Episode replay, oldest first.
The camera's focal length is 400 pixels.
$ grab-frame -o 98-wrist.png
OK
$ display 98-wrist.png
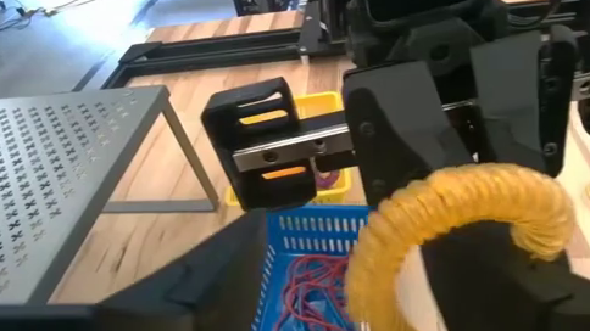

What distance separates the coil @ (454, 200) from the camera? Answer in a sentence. The depth of the coil @ (454, 200) is 7.6 centimeters.
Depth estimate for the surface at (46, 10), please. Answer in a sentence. In this image, the depth of the surface at (46, 10) is roughly 357.0 centimeters.
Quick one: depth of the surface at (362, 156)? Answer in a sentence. In camera coordinates, the surface at (362, 156) has a depth of 13.7 centimeters.
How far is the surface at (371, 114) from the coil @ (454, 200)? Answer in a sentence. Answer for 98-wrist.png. As the crow flies, the surface at (371, 114) to the coil @ (454, 200) is 5.9 centimeters.
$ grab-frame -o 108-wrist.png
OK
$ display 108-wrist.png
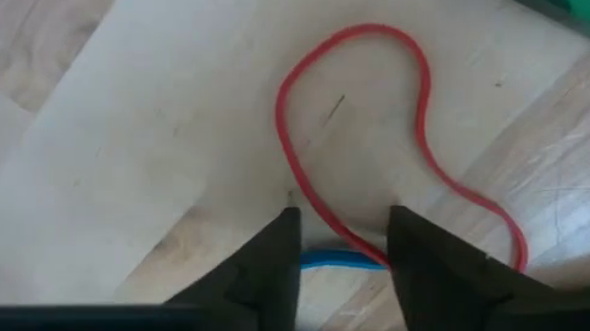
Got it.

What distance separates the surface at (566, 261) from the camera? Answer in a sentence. In camera coordinates, the surface at (566, 261) has a depth of 11.1 centimeters.
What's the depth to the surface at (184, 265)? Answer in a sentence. The distance between the camera and the surface at (184, 265) comes out to 11.1 centimeters.
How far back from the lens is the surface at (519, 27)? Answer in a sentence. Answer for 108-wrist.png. Relative to the camera, the surface at (519, 27) sits at a depth of 8.5 centimeters.
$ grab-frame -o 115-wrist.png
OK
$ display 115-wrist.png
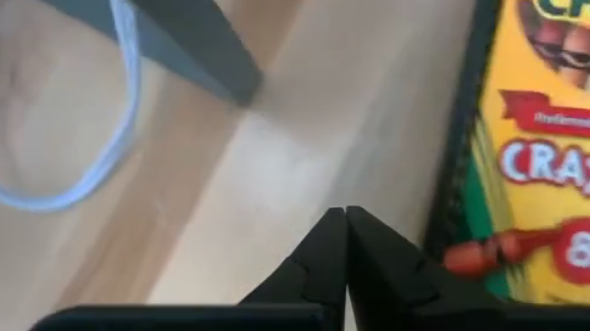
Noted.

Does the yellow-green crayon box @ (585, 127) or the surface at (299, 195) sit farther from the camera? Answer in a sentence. In this photo, of the yellow-green crayon box @ (585, 127) and the surface at (299, 195), the more distant one is the surface at (299, 195).
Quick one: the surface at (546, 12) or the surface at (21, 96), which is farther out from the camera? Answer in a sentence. Of the pair the surface at (21, 96) and the surface at (546, 12), the one farther out is the surface at (21, 96).
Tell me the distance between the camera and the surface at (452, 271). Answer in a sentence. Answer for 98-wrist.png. Along the camera's viewing axis, the surface at (452, 271) is 8.6 centimeters out.
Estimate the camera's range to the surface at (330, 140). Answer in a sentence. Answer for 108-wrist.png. From the lens, the surface at (330, 140) is about 9.6 centimeters away.
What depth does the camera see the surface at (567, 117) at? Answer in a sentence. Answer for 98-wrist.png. The distance from the camera to the surface at (567, 117) is 12.5 centimeters.
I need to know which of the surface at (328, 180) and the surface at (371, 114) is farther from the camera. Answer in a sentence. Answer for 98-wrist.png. Between the surface at (371, 114) and the surface at (328, 180), the one that lies farther from the camera is the surface at (328, 180).
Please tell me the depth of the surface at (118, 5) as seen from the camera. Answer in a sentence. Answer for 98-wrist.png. The distance from the camera to the surface at (118, 5) is 343.1 centimeters.
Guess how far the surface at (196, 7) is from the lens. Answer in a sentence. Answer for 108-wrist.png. From the look of it, the surface at (196, 7) is 8.4 centimeters from the camera.
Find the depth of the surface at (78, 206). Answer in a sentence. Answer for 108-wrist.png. The camera is separated from the surface at (78, 206) by 10.4 centimeters.
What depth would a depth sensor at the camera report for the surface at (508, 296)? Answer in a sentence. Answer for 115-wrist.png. The distance between the camera and the surface at (508, 296) comes out to 10.6 centimeters.
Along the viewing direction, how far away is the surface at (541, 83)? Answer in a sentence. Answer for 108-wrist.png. Relative to the camera, the surface at (541, 83) sits at a depth of 9.0 centimeters.
